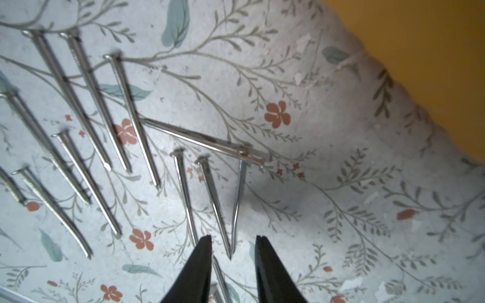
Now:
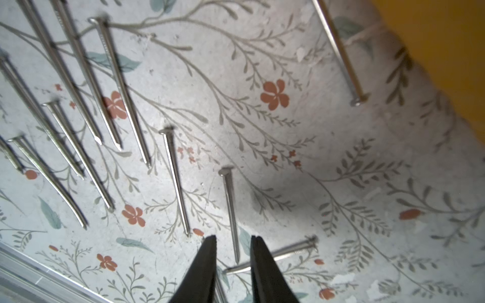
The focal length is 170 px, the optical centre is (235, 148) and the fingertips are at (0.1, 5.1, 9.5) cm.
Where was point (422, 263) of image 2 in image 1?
[422, 260]
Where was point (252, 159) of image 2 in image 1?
[259, 174]
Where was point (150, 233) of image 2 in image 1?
[159, 256]
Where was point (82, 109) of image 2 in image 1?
[92, 137]
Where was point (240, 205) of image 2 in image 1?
[249, 219]
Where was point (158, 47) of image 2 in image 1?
[168, 77]
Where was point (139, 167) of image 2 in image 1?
[148, 190]
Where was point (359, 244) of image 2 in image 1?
[364, 247]
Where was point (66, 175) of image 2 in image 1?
[71, 203]
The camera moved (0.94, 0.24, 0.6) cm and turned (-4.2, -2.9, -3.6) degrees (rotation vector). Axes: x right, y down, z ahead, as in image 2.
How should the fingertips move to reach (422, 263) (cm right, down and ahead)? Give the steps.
In image 1: (422, 260)
Lens distortion: small
Corrected for the turn = (422, 260) rotated by (4.2, 2.9, 3.6) degrees = (425, 260)
Shift in x = 425 - 422 = 3 px, too small to triangulate
Depth ≈ 11.0 cm
Right of the camera ≈ 12.1 cm
Down from the camera ≈ 7.0 cm
Offset = (right, down, depth) - fingertips = (12.1, 7.0, 11.0) - (0.1, 5.1, 9.5) = (12.0, 1.9, 1.5) cm
Between the fingers? no
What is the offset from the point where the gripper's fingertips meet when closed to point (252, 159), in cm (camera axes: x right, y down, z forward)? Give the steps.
In image 1: (259, 174)
Lens distortion: small
Corrected for the turn = (259, 174) rotated by (4.2, 2.9, 3.6) degrees = (266, 163)
Shift in x = 266 - 252 = 14 px
Pixels from centre = 266 - 235 = 31 px
Depth = (focal length * move right - pixels from centre * move ahead) / shift = (170 * 0.94 - 31 * 0.6) / 14 = (159.8 - 18.6) / 14 = 141.2 / 14 = 10.1 cm
Right of the camera = (x - centre x) * depth / focal length = (252 - 235) * 10.1 / 170 = 1.0 cm
Down from the camera = (y - centre y) * depth / focal length = (159 - 148) * 10.1 / 170 = 0.7 cm
Offset = (right, down, depth) - fingertips = (1.0, 0.7, 10.1) - (0.1, 5.1, 9.5) = (0.9, -4.4, 0.6) cm
Between the fingers? no
